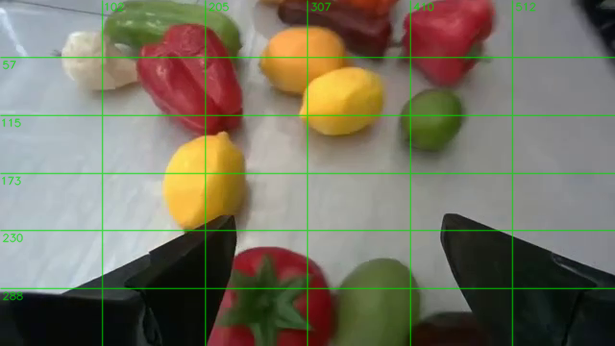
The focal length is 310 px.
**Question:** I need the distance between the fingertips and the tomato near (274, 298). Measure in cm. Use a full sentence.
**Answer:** Distance from the claw tips to the tomato near (274, 298) is estimated at 5.7 centimeters.

